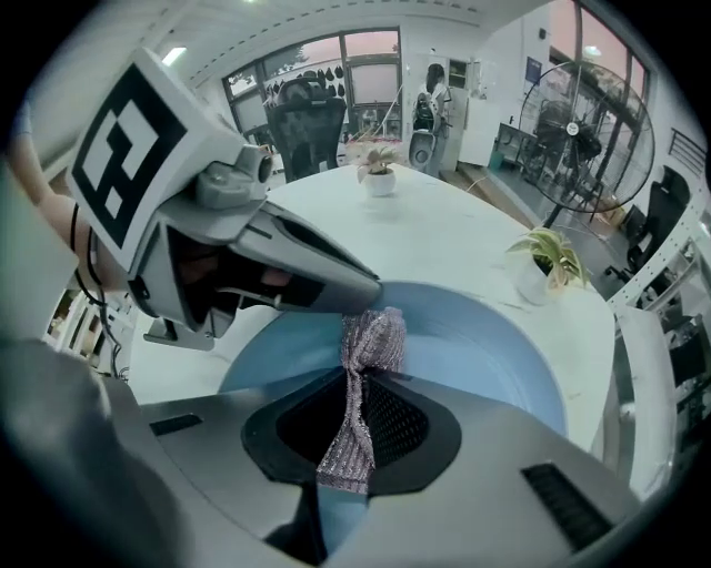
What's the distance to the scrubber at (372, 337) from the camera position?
10.6 centimetres
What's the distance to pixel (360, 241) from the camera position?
22.0 centimetres
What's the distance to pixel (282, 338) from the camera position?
12.2 centimetres
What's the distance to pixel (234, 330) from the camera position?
15.0 centimetres
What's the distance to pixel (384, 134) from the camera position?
219.4 centimetres
